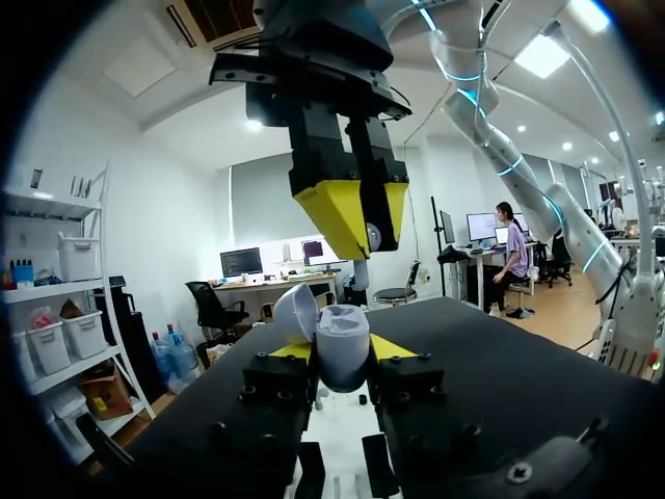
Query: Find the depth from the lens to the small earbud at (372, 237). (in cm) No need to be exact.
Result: 11 cm
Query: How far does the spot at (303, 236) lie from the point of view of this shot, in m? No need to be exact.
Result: 2.91 m
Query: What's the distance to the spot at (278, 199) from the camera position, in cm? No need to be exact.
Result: 291 cm
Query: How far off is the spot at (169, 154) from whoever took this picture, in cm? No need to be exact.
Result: 180 cm
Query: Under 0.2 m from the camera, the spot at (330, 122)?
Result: Yes
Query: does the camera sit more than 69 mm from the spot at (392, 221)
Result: Yes
